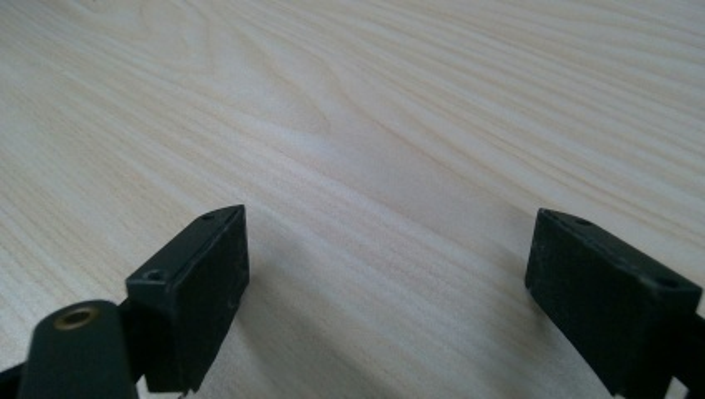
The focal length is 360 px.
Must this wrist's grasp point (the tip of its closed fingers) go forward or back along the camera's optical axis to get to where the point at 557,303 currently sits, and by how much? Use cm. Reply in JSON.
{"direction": "back", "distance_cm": 3.3}

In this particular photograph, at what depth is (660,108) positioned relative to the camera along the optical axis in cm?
13.6

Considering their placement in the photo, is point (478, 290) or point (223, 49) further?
point (223, 49)

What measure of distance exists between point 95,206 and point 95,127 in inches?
1.36

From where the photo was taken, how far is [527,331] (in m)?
0.097

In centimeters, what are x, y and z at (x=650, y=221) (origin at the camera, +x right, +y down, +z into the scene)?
(9.4, 0.7, 11.3)

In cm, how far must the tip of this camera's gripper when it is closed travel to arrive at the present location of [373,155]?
2.5

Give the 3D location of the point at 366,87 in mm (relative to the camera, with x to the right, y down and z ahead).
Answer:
(6, -43, 141)

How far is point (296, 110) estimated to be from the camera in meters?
0.135

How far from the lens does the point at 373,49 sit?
5.95 inches

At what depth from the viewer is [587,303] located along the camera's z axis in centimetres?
7.1

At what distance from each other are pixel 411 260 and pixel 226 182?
0.212ft

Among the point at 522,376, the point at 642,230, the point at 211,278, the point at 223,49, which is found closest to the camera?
the point at 211,278

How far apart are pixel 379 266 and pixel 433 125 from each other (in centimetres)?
5.7

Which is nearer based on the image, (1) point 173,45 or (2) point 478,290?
(2) point 478,290

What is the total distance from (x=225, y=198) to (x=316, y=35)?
0.276 ft

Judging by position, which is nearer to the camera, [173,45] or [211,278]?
[211,278]

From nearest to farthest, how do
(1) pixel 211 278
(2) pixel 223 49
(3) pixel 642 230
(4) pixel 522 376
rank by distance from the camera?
(1) pixel 211 278 < (4) pixel 522 376 < (3) pixel 642 230 < (2) pixel 223 49

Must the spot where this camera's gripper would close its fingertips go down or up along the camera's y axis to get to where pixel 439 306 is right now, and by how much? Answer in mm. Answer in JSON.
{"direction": "down", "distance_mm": 23}

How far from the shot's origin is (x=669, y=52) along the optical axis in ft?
0.495

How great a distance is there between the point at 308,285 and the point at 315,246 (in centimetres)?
1.2

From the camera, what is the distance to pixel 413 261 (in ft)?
0.348

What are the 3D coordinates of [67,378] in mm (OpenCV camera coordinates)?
(-34, 21, 42)

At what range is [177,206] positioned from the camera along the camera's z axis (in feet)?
0.376

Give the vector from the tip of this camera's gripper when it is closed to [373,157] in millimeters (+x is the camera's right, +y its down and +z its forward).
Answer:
(-1, -21, 12)

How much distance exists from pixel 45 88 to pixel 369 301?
14.8 cm

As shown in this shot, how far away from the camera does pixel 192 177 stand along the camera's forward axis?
120 millimetres
